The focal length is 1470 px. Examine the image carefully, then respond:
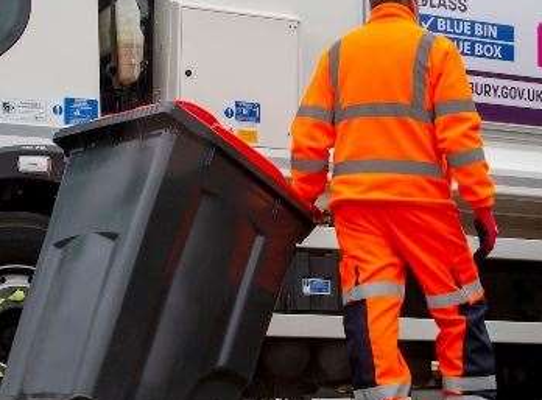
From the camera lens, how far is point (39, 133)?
5302 millimetres

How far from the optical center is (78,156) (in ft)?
15.6

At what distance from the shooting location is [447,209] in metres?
4.92

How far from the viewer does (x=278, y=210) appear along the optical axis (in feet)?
15.6

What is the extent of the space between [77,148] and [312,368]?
156 cm

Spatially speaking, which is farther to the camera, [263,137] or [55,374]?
[263,137]

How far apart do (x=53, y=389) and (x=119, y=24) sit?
172cm

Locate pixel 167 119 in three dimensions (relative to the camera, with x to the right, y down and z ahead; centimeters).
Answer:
(-31, -24, 442)

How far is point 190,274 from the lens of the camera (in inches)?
175

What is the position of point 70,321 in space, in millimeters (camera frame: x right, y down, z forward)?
(-600, 364, 4391)

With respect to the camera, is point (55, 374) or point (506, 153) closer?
point (55, 374)

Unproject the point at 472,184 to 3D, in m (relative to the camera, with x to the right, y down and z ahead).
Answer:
(0.67, -0.05, 4.89)

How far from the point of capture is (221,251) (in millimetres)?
4545

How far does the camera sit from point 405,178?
4866 millimetres

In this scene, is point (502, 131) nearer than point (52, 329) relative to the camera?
No

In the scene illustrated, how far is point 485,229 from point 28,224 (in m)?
1.63

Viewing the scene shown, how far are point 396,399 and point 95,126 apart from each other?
1.30 m

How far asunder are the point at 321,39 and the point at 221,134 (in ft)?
4.96

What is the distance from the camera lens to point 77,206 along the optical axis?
15.2 ft

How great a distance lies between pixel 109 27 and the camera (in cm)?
557

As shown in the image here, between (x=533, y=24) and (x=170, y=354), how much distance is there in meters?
2.81
